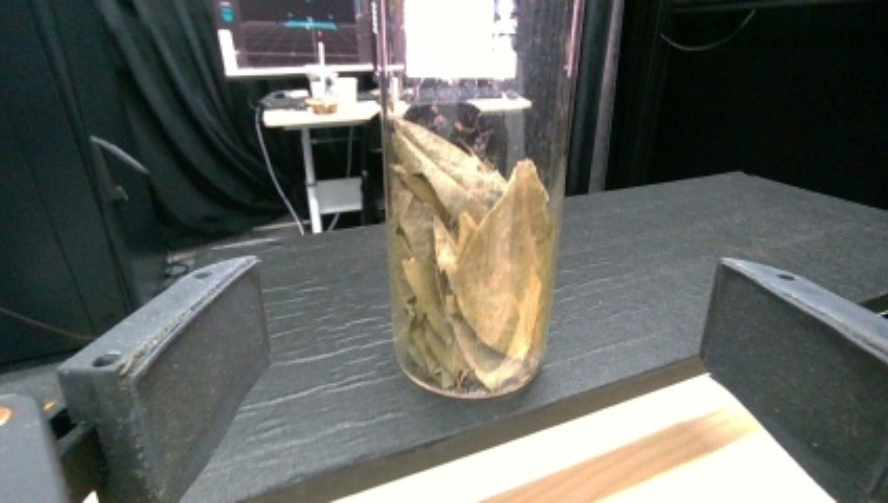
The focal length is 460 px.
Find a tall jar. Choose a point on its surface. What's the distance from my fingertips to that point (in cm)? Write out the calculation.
Where the fingertips would meet: at (482, 281), depth ≈ 11.4 cm
Tall jar: at (476, 55), depth ≈ 13.0 cm
Ahead = object depth − fingertip depth = 13.0 − 11.4 = 1.6 cm
Right of the fingertips ≈ 0.0 cm
Down from the fingertips ≈ -6.4 cm
Total distance = √(ahead² + right² + down²) = √(1.6² + 0.0² + (-6.4)²) = 6.6 cm
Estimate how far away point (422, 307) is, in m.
0.17
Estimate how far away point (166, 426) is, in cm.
6.3
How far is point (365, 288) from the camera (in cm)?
24.8
